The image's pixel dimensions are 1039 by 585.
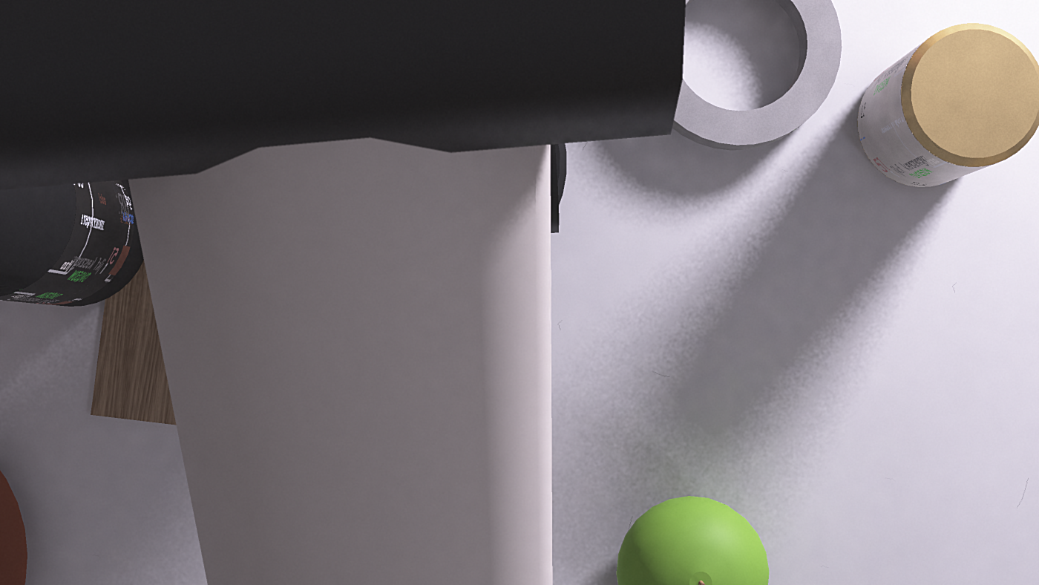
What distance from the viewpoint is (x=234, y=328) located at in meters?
0.272

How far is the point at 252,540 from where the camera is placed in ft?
1.002

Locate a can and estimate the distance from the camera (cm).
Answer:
(951, 106), 80.4 cm

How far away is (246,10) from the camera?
21.8 centimetres

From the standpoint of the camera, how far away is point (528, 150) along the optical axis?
27.1 centimetres

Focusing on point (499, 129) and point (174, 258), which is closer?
point (499, 129)

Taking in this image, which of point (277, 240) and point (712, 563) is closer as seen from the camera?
point (277, 240)

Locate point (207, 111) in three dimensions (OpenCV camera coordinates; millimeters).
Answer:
(-46, -26, 232)

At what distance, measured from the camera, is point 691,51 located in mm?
915

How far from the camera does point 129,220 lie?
85.8 cm

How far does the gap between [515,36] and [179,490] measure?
0.722 meters

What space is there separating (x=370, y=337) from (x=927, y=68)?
596 millimetres

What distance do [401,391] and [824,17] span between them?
666 mm

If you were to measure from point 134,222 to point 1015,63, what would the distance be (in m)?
0.476

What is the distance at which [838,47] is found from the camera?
89.1 centimetres

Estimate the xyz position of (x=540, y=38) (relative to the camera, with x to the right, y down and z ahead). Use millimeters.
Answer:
(3, -36, 226)

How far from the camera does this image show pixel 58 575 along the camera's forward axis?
0.902 metres

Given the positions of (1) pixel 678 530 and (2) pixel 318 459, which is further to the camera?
(1) pixel 678 530
